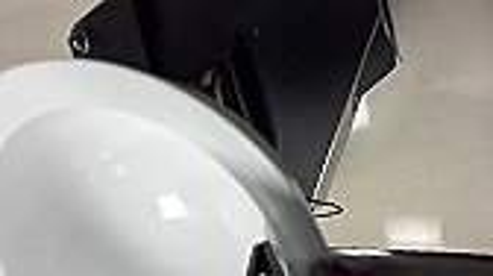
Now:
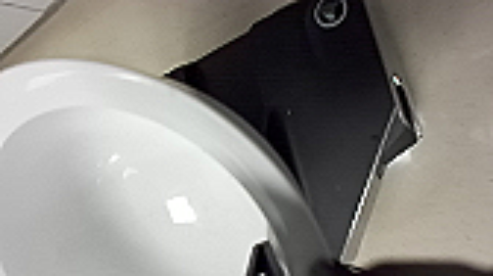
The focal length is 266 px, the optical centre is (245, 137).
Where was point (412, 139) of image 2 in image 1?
[391, 64]
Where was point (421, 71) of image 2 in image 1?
[396, 2]
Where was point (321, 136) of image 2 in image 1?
[294, 59]
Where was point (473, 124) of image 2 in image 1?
[445, 59]
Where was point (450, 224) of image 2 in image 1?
[416, 164]
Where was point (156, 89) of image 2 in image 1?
moved
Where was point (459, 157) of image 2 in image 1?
[429, 95]
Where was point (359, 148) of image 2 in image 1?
[337, 69]
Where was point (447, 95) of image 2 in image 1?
[421, 28]
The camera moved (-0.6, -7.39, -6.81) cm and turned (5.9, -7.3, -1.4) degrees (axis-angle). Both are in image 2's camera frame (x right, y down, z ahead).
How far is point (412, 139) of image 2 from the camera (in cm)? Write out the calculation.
Same point in image 1: (391, 64)
Lens distortion: small
Without the rotation = (391, 64) rotated by (-5.9, 7.3, 1.4) degrees = (436, 92)
Parallax in y = 92 - 139 = -47 px
Pixels from centre = 92 - 137 = -45 px
Depth = (focal length * move down - pixels from centre * move ahead) / parallax = (266 * (-7.39) - (-45) * (-6.81)) / (-47) = (-1965.74 - 306.45) / (-47) = -2272.19 / (-47) = 48.3 cm
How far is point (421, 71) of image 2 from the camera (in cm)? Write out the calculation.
Same point in image 1: (396, 2)
Lens distortion: small
Without the rotation = (396, 2) rotated by (-5.9, 7.3, 1.4) degrees = (439, 29)
Parallax in y = 29 - 71 = -42 px
Pixels from centre = 29 - 137 = -108 px
Depth = (focal length * move down - pixels from centre * move ahead) / parallax = (266 * (-7.39) - (-108) * (-6.81)) / (-42) = (-1965.74 - 735.48) / (-42) = -2701.22 / (-42) = 64.3 cm
